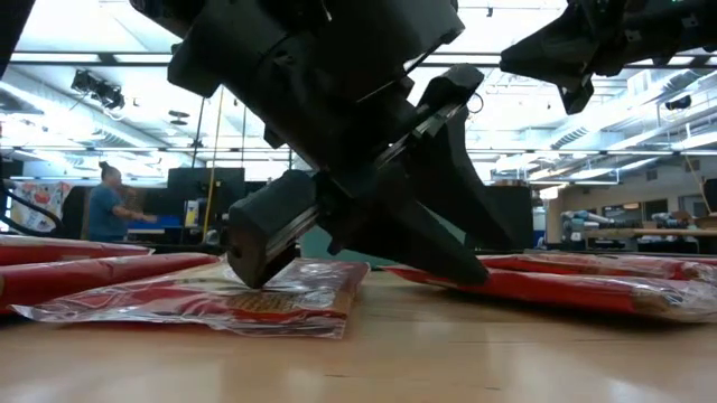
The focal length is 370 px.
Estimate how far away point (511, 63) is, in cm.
36.0
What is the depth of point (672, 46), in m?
0.316
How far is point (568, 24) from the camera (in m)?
0.328
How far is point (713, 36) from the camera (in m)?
0.309
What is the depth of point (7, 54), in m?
0.362
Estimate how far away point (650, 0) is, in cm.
26.1
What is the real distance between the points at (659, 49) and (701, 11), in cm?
3.5
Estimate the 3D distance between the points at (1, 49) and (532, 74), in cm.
51.9
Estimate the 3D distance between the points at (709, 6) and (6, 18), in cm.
62.2
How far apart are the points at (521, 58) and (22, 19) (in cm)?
48.1
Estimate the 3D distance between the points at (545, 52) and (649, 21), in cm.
8.1
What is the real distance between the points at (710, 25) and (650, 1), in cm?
9.2
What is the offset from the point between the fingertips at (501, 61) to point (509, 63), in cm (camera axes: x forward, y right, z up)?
0.3, 0.9, -0.1
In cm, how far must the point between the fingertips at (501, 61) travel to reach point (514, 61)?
1.5
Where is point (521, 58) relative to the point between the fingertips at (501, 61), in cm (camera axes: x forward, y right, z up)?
-1.8, 1.2, -0.5
